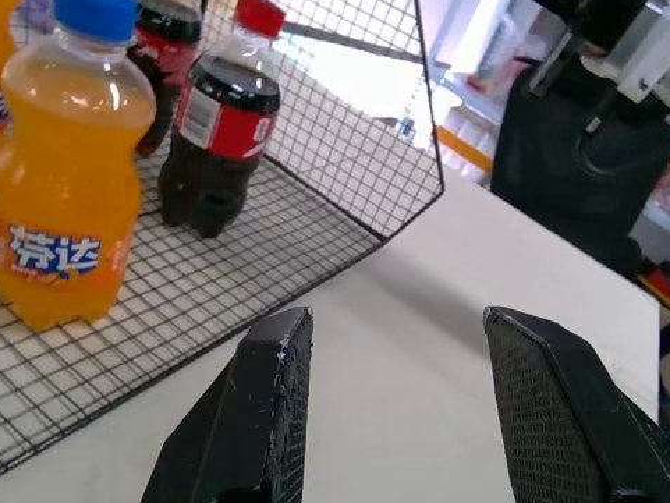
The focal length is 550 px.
To push the orange bottle at pixel (64,188) away from the cola bottle at pixel (229,106), should I put my hand on the right or left side of the orange bottle at pixel (64,188), as seen from the camera?
A) right
B) left
A)
Approaching the cola bottle at pixel (229,106) to sweep it apart from the orange bottle at pixel (64,188): come at it from the right or left, in camera terms?
A) right
B) left
B)
With image rows numbered from the top starting at zero, is the row number of the cola bottle at pixel (229,106) larger than that of the orange bottle at pixel (64,188)?
A) yes
B) no
B)
